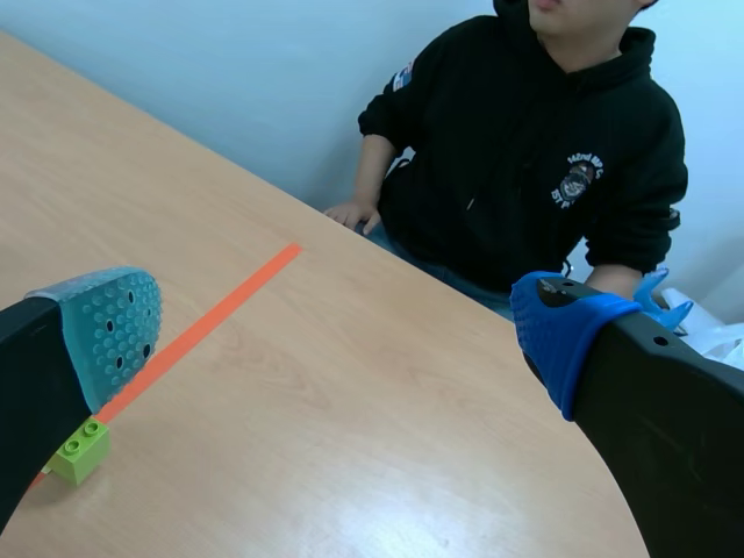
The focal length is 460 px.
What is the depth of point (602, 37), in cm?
64.8
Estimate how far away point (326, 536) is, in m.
0.384
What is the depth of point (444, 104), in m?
0.809
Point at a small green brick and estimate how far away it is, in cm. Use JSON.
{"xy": [86, 448], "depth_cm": 33.0}
